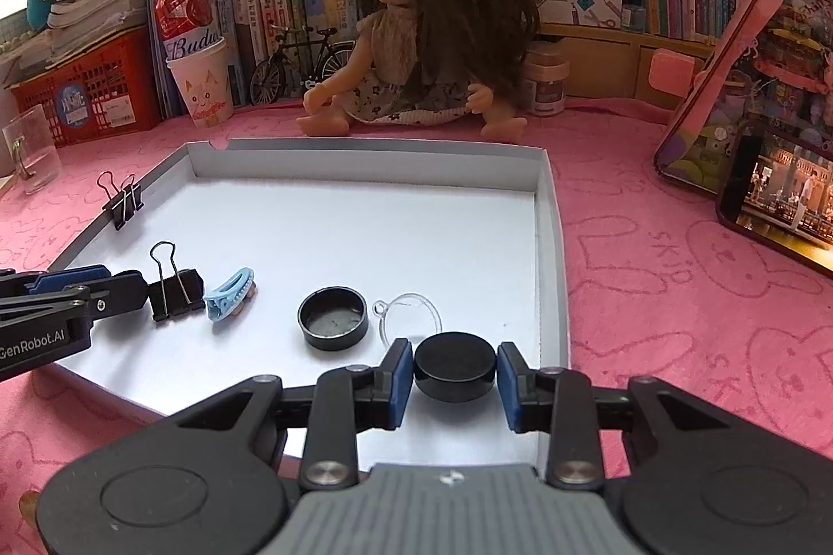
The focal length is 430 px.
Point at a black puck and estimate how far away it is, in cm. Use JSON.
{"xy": [453, 364], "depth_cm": 15.0}
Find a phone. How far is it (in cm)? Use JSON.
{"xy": [813, 209], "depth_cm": 22.0}
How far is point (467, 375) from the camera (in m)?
0.147
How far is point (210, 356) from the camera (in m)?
0.183
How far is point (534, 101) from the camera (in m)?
0.406
